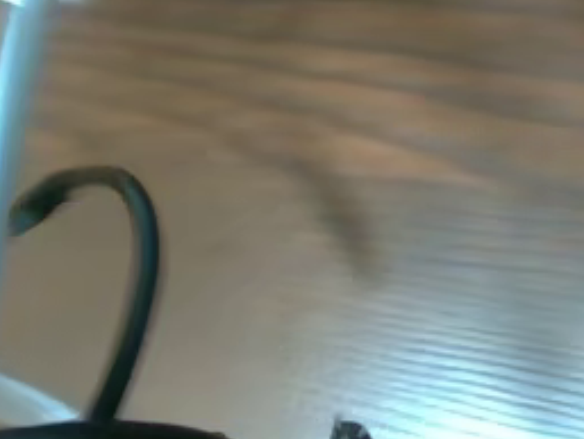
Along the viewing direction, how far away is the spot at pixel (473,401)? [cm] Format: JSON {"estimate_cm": 25}
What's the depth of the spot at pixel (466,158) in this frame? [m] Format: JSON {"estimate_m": 0.25}
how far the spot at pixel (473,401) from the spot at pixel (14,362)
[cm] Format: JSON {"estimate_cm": 23}
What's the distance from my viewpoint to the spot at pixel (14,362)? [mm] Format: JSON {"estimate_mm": 356}
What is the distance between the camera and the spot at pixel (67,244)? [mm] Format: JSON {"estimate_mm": 335}
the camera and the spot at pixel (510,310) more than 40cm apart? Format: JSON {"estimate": false}
